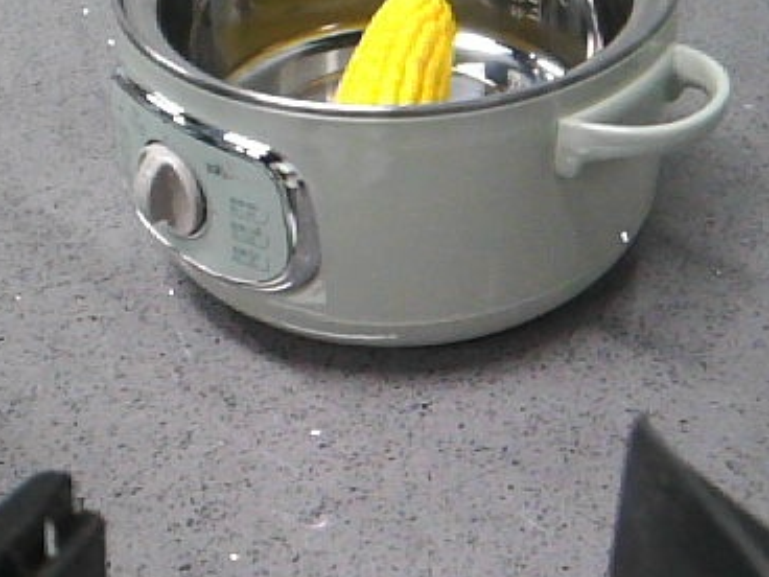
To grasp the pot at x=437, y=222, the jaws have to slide right.
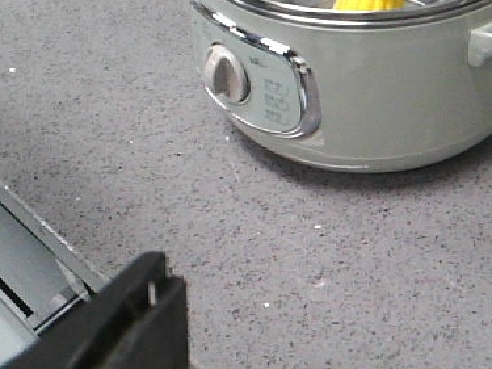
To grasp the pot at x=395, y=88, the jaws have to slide right.
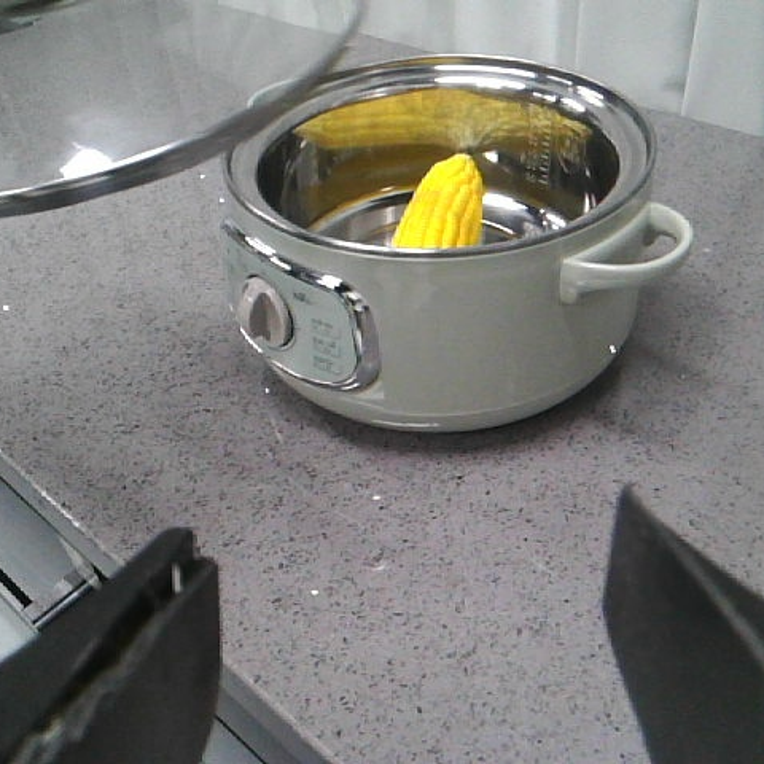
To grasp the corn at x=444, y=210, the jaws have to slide right.
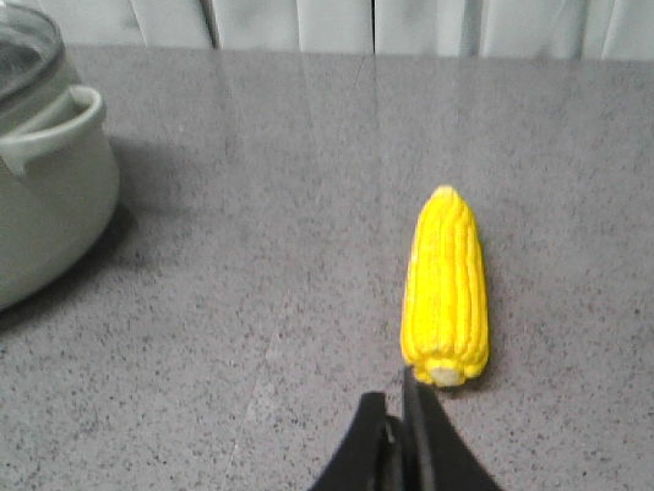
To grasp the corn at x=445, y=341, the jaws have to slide right.
